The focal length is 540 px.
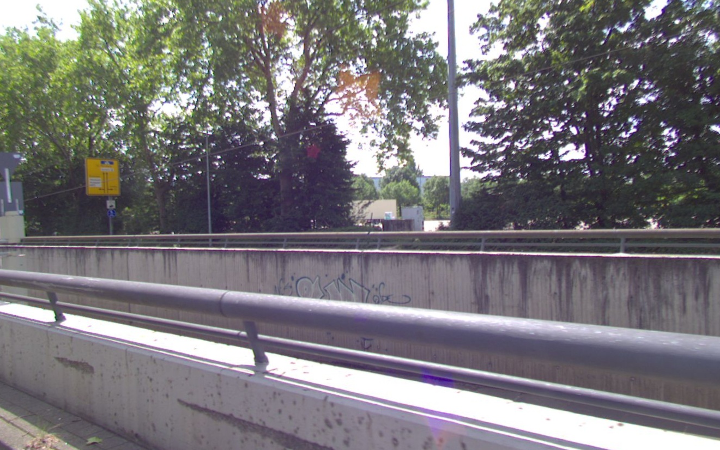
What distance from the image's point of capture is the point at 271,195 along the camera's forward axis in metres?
32.2

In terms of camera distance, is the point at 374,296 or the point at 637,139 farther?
the point at 637,139

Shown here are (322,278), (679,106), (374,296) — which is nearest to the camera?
(374,296)

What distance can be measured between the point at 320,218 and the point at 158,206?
1680 centimetres

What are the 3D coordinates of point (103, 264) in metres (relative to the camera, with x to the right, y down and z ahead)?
(-9.33, 1.41, 19.29)

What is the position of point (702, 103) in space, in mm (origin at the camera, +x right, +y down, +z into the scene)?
(10431, -3593, 17185)

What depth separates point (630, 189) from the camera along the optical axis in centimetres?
1891

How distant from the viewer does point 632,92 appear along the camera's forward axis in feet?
59.8

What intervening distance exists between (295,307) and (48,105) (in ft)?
120

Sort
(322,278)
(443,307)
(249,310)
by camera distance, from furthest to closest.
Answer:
1. (249,310)
2. (322,278)
3. (443,307)

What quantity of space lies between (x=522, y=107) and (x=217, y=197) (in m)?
21.3

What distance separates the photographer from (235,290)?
14780mm

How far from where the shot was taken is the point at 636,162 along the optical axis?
19467 mm

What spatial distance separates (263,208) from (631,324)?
23539mm

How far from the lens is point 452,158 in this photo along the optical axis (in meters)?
23.1

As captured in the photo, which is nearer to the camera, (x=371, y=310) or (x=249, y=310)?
(x=371, y=310)

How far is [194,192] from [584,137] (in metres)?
24.7

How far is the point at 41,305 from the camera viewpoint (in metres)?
22.8

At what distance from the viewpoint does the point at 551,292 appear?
9.53 meters

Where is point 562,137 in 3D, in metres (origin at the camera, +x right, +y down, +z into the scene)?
(7.58, -3.22, 20.87)

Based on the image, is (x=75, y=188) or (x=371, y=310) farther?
(x=75, y=188)

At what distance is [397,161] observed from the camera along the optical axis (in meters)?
34.4

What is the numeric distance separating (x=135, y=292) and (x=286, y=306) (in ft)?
23.7
